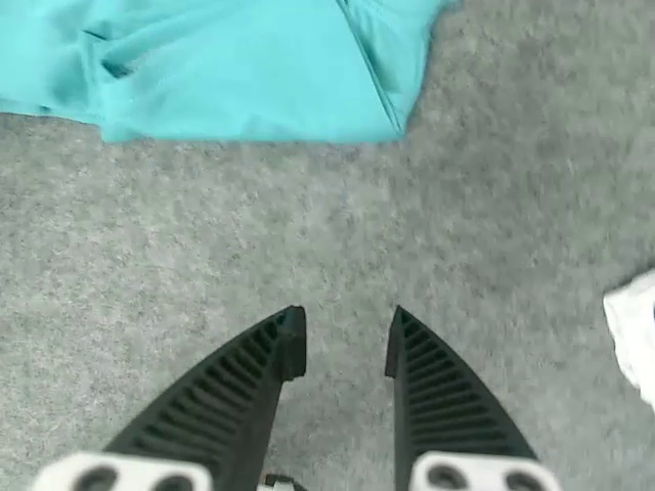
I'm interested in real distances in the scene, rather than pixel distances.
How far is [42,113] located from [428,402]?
225 millimetres

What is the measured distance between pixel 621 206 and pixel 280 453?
0.753 ft

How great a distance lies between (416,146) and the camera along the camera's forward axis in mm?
235

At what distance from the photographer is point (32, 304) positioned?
0.238 metres

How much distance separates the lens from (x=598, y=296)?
256 mm

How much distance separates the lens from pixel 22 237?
0.232 metres

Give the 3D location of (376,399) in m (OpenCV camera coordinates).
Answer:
(0.022, 0.086, 0.260)

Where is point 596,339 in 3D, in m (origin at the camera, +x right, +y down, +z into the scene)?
(0.146, 0.053, 0.261)

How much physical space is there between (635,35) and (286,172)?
0.619 feet

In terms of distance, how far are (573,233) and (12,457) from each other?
330mm

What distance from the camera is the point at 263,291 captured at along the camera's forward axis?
0.803ft

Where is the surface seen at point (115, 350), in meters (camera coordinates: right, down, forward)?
(-0.118, 0.055, 0.246)

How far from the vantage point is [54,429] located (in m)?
0.252

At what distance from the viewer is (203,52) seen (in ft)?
0.667

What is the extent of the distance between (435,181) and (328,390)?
0.419 ft

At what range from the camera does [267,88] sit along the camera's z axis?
0.202 metres

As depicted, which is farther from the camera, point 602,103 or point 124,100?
point 602,103

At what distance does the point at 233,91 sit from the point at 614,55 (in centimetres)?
18.9

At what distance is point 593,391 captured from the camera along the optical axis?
0.878ft

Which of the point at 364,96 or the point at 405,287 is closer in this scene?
the point at 364,96

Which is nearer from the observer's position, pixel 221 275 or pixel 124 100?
pixel 124 100
